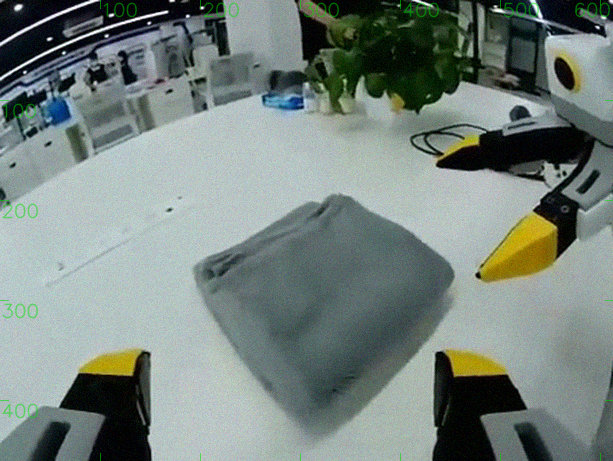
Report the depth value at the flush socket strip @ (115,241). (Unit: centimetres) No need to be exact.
Approx. 35 centimetres.

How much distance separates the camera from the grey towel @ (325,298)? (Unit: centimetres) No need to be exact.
Approx. 22 centimetres.

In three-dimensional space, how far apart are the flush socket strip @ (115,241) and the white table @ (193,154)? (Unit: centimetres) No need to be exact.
Approx. 30 centimetres.

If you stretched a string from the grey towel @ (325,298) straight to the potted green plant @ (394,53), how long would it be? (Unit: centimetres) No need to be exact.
Approx. 52 centimetres.

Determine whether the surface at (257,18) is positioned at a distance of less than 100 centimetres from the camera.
Nope.

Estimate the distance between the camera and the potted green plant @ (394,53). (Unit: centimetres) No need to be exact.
Approx. 49 centimetres.

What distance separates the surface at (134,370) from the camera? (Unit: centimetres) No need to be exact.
Approx. 8 centimetres.

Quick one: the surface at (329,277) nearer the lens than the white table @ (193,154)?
Yep.

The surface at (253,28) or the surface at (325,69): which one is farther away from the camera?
The surface at (253,28).

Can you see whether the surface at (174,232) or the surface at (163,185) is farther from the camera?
The surface at (163,185).

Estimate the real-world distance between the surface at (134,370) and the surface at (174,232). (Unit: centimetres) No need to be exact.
Approx. 31 centimetres.

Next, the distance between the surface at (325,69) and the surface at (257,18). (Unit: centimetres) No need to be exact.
Approx. 282 centimetres.

